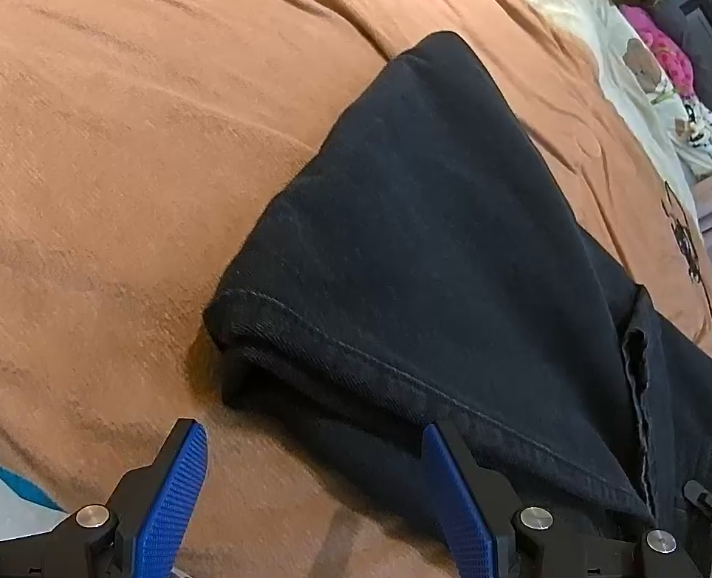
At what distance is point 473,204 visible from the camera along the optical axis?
197 mm

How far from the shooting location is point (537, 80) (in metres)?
0.474

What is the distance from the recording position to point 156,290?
0.120 m

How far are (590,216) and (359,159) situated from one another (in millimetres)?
344

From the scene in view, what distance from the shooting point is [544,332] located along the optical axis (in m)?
0.196

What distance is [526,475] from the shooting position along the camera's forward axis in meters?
0.145

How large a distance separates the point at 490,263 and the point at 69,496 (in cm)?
17.5

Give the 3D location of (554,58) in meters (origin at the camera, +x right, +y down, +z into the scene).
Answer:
(0.303, -0.341, 0.572)

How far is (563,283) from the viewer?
20.5 centimetres

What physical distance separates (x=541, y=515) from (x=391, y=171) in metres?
0.136

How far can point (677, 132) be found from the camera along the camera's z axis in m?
1.274

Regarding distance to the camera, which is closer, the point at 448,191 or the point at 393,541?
the point at 393,541

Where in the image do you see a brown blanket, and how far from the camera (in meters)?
(9, 91), 0.108 meters

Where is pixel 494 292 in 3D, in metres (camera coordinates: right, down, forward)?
(0.058, 0.001, 0.186)

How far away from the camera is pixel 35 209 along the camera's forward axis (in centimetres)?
10.4

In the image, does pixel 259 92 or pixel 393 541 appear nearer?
pixel 393 541

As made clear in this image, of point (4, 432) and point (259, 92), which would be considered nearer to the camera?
point (4, 432)
